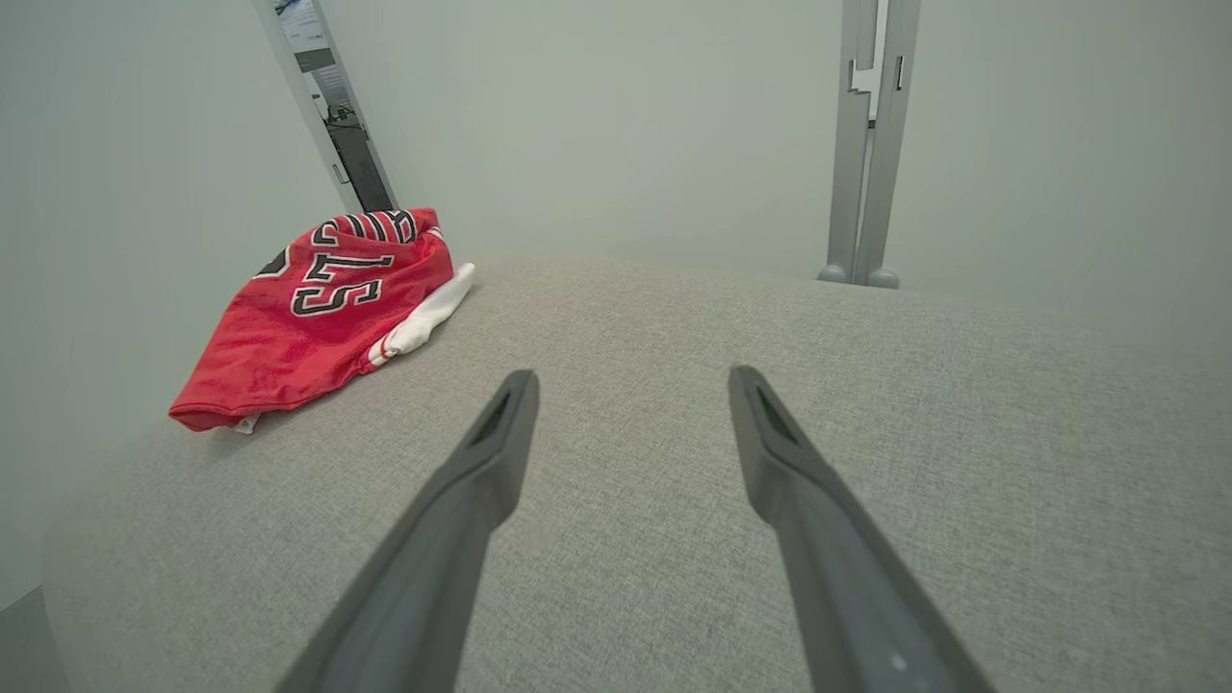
width of the garment located at [308, 308] in scene: 114mm.
depth reading for the garment located at [308, 308]: 370mm.
